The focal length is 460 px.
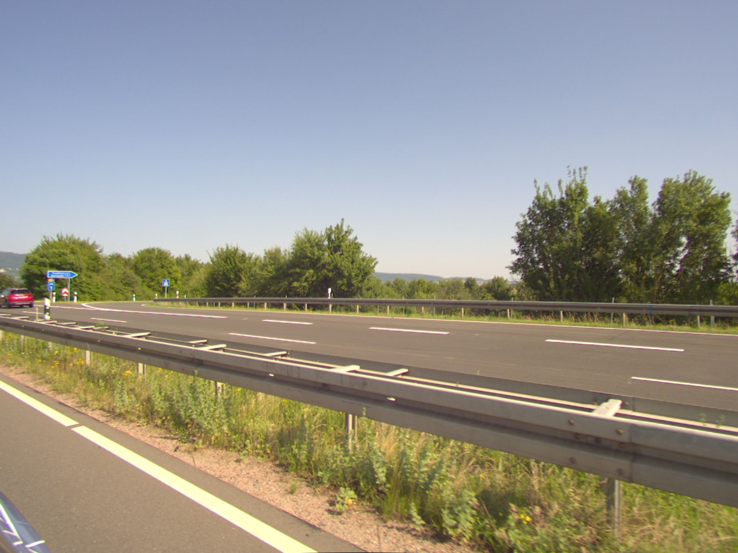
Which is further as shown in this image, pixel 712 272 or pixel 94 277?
pixel 94 277

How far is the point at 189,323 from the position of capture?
18651 millimetres

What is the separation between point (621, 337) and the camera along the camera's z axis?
12046 mm

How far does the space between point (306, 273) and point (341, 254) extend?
110 inches

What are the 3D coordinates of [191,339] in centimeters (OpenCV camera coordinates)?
(-533, 184, 1367)

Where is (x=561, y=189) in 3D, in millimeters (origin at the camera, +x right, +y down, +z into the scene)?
(8870, -3904, 21410)

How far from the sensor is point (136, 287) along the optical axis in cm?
7496

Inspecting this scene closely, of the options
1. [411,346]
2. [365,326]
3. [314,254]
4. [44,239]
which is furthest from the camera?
[44,239]

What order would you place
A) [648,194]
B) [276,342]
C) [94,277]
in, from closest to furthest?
[276,342] → [648,194] → [94,277]

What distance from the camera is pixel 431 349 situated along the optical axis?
11.0m

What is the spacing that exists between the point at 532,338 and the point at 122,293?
7308cm

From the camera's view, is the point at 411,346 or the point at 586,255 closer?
the point at 411,346

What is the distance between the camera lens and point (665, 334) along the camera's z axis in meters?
12.4

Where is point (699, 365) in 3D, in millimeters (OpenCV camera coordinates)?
(5932, 1553, 8370)

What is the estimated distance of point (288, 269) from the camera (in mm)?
36758

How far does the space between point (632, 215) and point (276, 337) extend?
15.1m

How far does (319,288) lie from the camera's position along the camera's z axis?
3222cm

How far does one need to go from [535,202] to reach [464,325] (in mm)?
8893

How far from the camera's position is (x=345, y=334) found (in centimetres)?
1415

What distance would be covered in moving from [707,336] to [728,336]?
0.51 meters

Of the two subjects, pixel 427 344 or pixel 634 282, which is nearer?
pixel 427 344

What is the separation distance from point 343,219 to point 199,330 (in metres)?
16.9

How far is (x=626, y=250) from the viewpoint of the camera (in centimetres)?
1824
